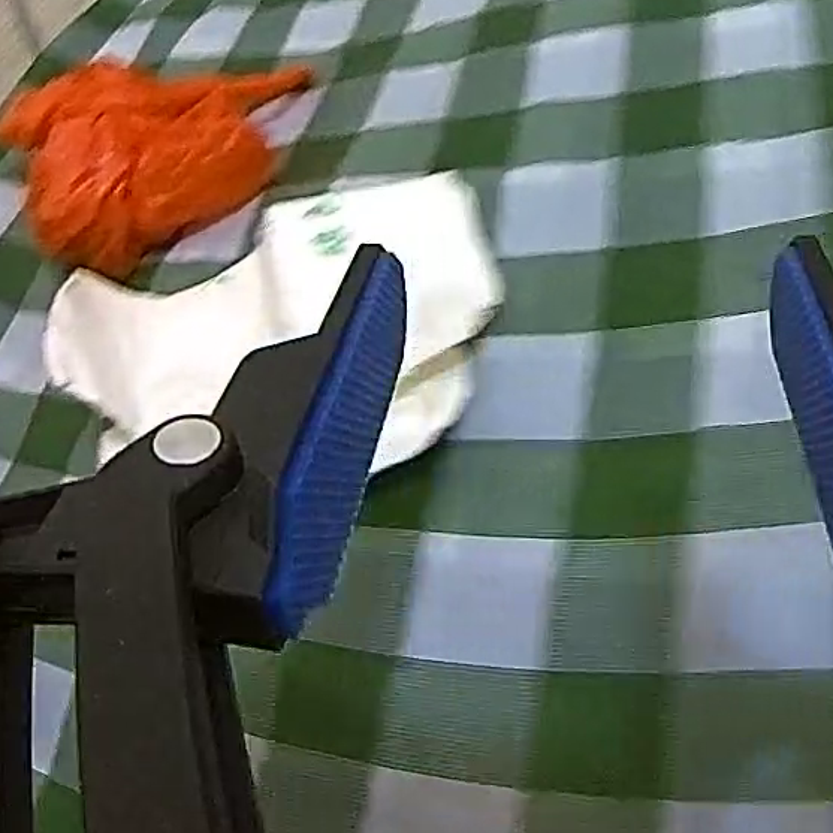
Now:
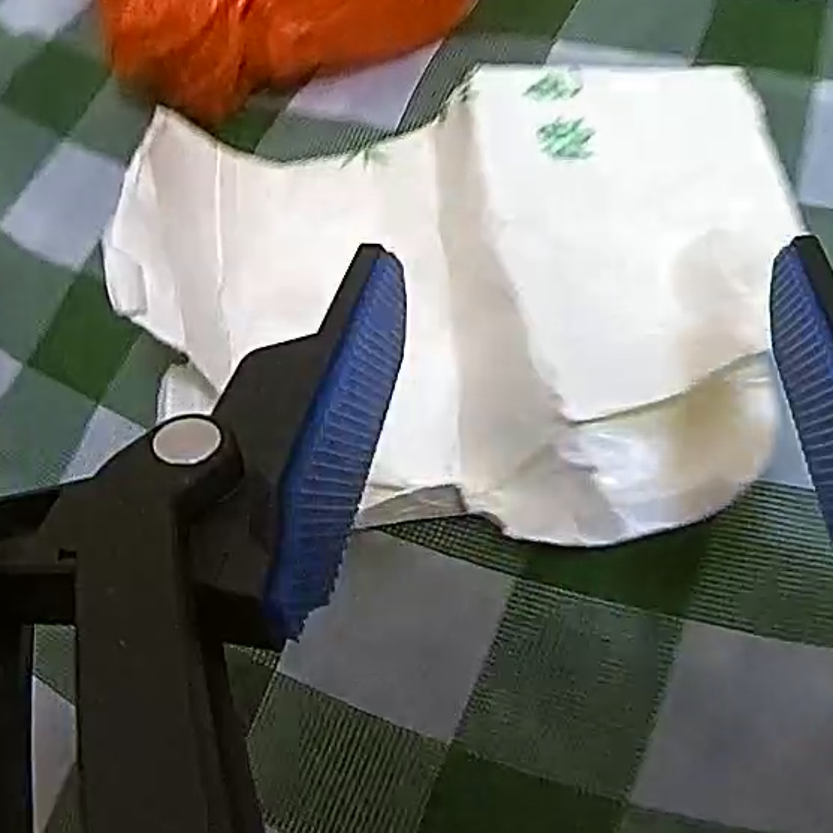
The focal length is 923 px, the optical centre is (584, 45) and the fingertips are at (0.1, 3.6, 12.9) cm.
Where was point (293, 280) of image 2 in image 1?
[180, 369]
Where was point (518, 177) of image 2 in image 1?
[301, 273]
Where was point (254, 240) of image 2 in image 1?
[152, 348]
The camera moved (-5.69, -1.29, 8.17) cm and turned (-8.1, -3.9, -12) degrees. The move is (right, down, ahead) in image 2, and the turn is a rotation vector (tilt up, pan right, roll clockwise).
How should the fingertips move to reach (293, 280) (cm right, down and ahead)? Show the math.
In image 1: (180, 369)
Lens distortion: too large to triangulate
Depth ≈ 17.0 cm
Right of the camera ≈ -5.7 cm
Down from the camera ≈ 4.6 cm
Offset = (right, down, depth) - fingertips = (-5.7, 4.6, 17.0) - (0.1, 3.6, 12.9) = (-5.8, 1.0, 4.1) cm
Would the fingertips close on that exact spot? no
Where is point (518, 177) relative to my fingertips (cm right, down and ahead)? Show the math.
In image 1: (301, 273)
Lens distortion: too large to triangulate
Depth ≈ 17.1 cm
Right of the camera = (x - centre x) * depth / focal length = (518 - 584) * 17.1 / 923 = -1.2 cm
Down from the camera = (y - centre y) * depth / focal length = (177 - 45) * 17.1 / 923 = 2.4 cm
Offset = (right, down, depth) - fingertips = (-1.2, 2.4, 17.1) - (0.1, 3.6, 12.9) = (-1.3, -1.2, 4.2) cm
Would the fingertips close on that exact spot? no
